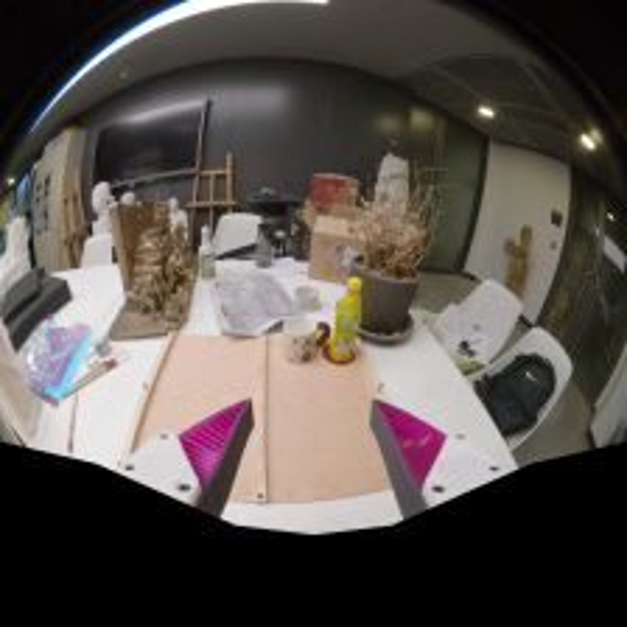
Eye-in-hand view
Along the camera's viewing axis, pixel column 317, row 132 is 207 centimeters out.
The distance separating pixel column 474, row 135 and pixel column 124, row 387 is roughly 474 centimeters.
Pixel column 233, row 141 and pixel column 426, row 160 sit about 245 centimeters from each other.
The distance between the lens and pixel column 477, row 228 is 339 centimeters.
Measured point to point, pixel column 317, row 132 and pixel column 328, row 118 are 22 centimeters apart.
Measured from the camera, pixel column 474, row 135 is 241 centimeters away.
The depth of pixel column 426, row 160 is 257 centimeters.
